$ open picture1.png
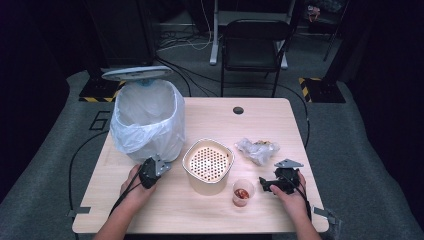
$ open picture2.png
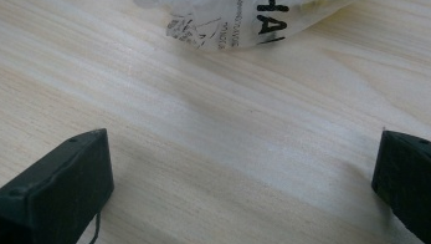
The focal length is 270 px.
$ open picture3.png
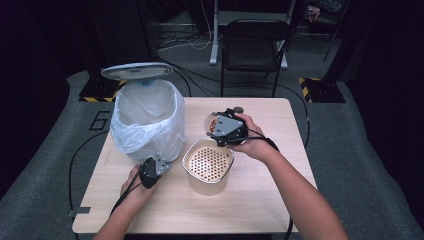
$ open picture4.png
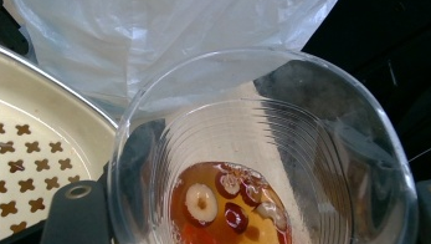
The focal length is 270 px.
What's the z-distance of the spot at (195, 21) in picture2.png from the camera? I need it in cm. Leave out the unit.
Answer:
10.3
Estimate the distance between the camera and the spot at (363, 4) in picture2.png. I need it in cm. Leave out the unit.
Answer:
13.9
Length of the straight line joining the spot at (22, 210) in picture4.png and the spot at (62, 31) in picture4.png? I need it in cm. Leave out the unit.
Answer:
13.4
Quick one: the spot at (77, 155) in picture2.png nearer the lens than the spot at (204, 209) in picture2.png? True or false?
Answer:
True.
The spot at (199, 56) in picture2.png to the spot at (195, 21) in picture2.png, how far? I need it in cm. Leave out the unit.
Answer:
2.2
